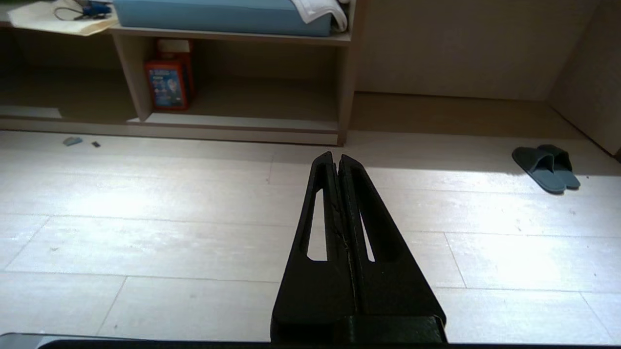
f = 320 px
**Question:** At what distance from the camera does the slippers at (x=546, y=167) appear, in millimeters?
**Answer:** 1234 millimeters, roughly.

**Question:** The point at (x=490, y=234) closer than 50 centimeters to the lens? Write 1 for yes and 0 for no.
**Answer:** 0

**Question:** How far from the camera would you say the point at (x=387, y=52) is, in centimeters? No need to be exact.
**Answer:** About 159 centimeters.

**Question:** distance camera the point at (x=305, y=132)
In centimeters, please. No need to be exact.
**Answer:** I'd say 127 centimeters.

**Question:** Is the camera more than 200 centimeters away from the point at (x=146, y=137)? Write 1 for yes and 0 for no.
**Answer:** 0

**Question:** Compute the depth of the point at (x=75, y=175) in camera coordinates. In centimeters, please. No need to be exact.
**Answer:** Close to 110 centimeters.

